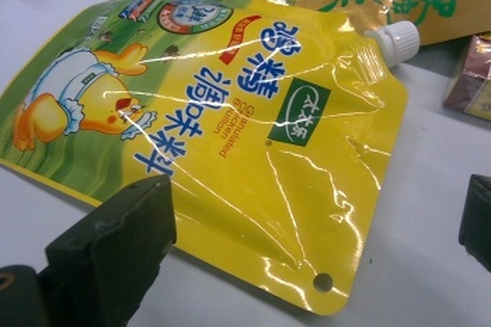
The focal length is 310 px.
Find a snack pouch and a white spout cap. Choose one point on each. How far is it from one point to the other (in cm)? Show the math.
Snack pouch: pixel (241, 98), depth ≈ 14.6 cm
White spout cap: pixel (396, 37), depth ≈ 15.4 cm
Offset across the image ≈ 8.4 cm
Depth offset = 15.4 - 14.6 = 0.8 cm
Straight-line distance = √(offset across the image² + depth offset²) = √(8.4² + 0.8²) = 8.4 cm
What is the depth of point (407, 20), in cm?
18.1
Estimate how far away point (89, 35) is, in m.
0.167
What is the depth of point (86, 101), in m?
0.143
